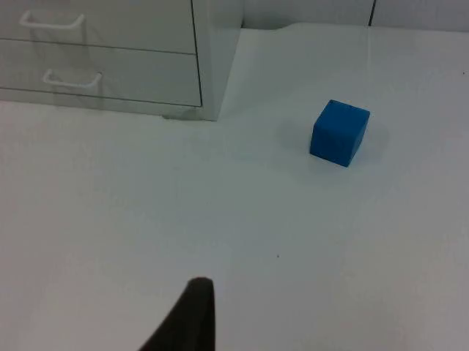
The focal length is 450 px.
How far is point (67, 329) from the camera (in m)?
0.401
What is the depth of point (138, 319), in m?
0.406
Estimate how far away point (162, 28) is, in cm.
48.8
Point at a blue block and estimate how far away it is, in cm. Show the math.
Location: (338, 131)
Opposite edges: (328, 160), (347, 104)
Span in the image = √((347 - 328)² + (160 - 104)²) = 59 px
Physical span ≈ 6.7 cm
Distance from the camera = focal length × physical span / span in the image = 450 × 6.7 / 59 = 51.1 cm
